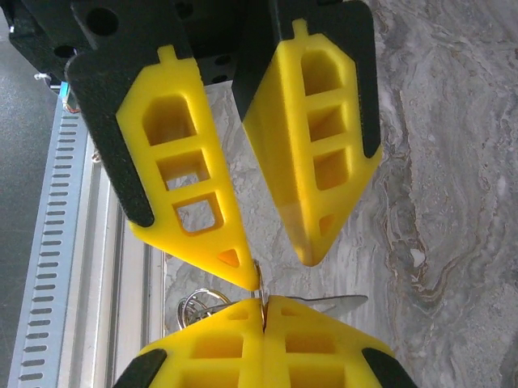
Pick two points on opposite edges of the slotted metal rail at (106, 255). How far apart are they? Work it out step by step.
Physical size ≈ 13.5 cm
Endpoints: (32, 243), (164, 266)
Apparent size = √((164 - 32)² + (266 - 243)²) = 134 px
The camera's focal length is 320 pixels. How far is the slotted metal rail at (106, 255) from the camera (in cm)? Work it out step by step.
Distance from the camera = focal length × physical size / apparent size = 320 × 13.5 / 134 = 32.2 cm
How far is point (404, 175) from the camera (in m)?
0.414
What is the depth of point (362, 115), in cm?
8.3
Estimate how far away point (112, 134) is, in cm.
6.6
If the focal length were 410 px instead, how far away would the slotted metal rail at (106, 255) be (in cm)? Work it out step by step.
Distance from the camera = focal length × physical size / apparent size = 410 × 13.5 / 134 = 41.3 cm
